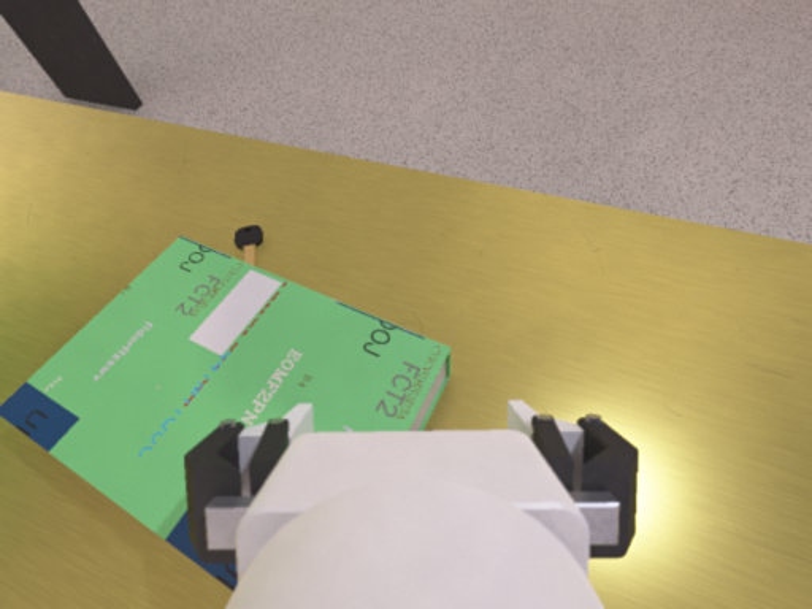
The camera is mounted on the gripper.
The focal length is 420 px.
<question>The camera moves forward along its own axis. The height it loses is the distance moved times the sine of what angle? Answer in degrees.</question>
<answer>56°</answer>
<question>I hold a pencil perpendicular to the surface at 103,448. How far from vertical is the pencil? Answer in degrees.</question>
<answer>0°</answer>
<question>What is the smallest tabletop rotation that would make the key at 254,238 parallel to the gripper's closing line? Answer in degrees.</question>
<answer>79°</answer>
